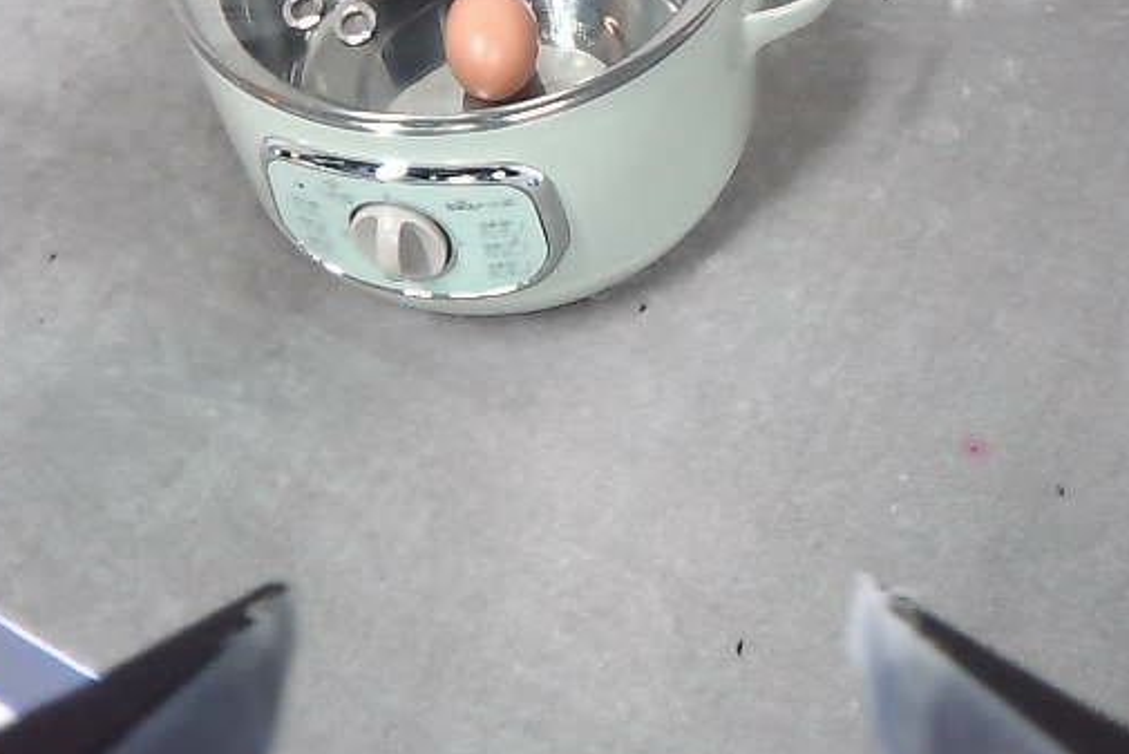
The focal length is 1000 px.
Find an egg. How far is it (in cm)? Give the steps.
Position in the image: (490, 34)
Edges: (446, 41), (537, 41)
Apparent size = 537 - 446 = 91 px
True size ≈ 4.0 cm
Depth = focal length · true size / apparent size = 1000 · 4.0 / 91 = 44.0 cm
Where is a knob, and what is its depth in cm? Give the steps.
Position in the image: (401, 238)
Edges: (367, 206), (435, 274)
Apparent size = √((435 - 367)² + (274 - 206)²) = 96 px
True size ≈ 3.7 cm
Depth = focal length · true size / apparent size = 1000 · 3.7 / 96 = 38.5 cm
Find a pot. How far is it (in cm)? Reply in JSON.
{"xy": [434, 198], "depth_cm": 37.2}
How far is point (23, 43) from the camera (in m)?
0.585
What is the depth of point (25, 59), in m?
0.579
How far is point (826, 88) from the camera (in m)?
0.526
